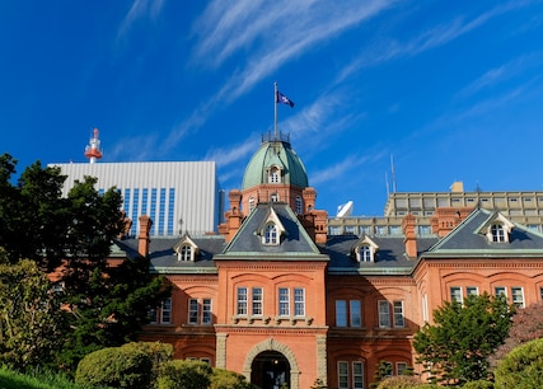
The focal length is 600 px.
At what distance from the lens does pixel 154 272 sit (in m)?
43.5

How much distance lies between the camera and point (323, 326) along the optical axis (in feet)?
130

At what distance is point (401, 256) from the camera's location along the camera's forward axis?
4593 centimetres

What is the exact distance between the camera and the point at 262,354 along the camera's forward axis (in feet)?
137

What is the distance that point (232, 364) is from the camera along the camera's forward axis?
129ft

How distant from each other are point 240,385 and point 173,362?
6.78m

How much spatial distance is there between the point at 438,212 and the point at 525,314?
64.1 ft

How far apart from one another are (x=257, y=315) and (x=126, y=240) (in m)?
15.0

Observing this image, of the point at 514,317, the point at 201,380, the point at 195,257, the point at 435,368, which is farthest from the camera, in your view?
the point at 195,257

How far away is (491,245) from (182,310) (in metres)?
21.9

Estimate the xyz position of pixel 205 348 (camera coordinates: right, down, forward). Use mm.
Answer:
(-4720, 10956, 43097)

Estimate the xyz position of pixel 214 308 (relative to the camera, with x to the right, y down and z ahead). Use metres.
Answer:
(-4.20, 8.29, 44.16)

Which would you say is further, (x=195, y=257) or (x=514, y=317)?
(x=195, y=257)

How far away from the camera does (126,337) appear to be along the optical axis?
113 ft

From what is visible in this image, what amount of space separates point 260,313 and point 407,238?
13.2 meters

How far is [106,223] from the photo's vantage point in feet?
121

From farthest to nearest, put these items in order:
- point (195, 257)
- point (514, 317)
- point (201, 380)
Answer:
1. point (195, 257)
2. point (514, 317)
3. point (201, 380)

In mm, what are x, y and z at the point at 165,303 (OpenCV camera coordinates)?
(-7784, 7990, 44349)

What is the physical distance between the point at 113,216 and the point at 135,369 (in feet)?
67.9

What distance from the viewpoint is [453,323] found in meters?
30.0

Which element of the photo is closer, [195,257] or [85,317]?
[85,317]

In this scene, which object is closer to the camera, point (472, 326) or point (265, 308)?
point (472, 326)

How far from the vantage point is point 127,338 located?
112 ft
